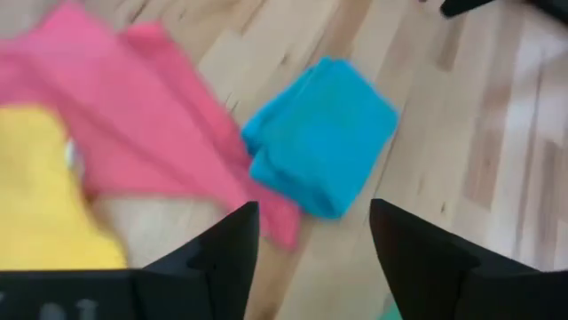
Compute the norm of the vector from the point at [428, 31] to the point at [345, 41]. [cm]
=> 12.9 centimetres
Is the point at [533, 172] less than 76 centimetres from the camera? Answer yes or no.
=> yes
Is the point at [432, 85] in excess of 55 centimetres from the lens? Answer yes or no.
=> no
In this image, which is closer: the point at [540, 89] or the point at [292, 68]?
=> the point at [292, 68]
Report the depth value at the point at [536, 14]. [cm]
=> 45.0 centimetres
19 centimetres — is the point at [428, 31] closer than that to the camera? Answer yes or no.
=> no
